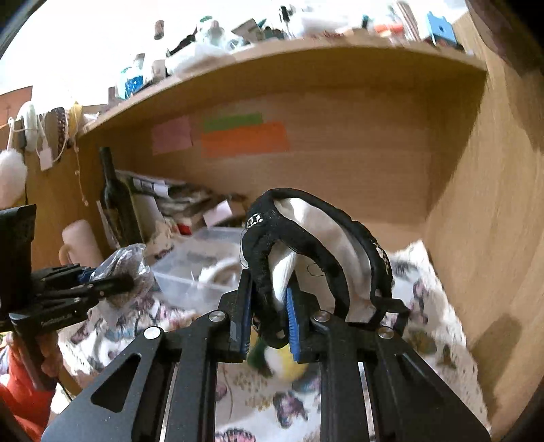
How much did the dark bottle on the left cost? I can't tell what the bottle cost from a photo.
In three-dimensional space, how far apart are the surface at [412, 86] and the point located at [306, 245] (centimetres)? 40.5 centimetres.
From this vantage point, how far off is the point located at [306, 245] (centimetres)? 10.2 centimetres.
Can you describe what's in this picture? A black gripper is in front of a cluttered wooden shelf unit, with a white item with black edging near its fingers, a clear plastic container, a dark bottle and a patterned covering on the lower surface.
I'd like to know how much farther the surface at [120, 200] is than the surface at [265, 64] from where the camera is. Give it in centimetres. 15.5 centimetres.
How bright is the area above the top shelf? Very bright, nearly white.
